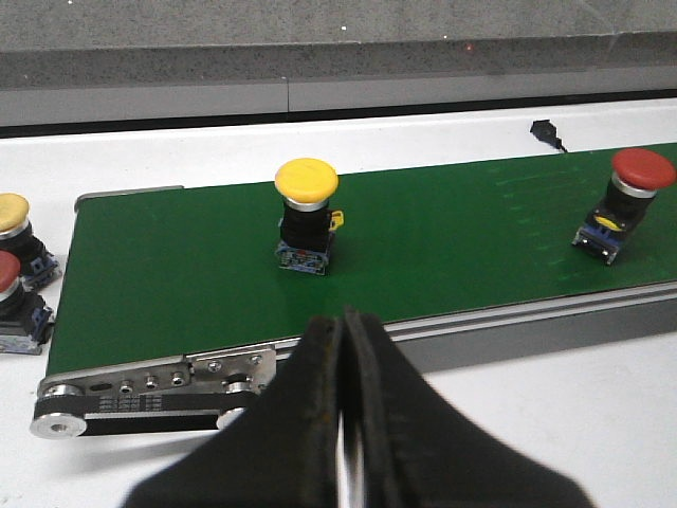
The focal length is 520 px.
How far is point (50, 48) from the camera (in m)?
0.497
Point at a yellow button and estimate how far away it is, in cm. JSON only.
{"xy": [307, 180], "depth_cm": 31.3}
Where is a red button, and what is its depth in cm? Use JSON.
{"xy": [640, 168], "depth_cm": 33.7}
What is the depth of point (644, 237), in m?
0.409
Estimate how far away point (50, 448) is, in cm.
33.6
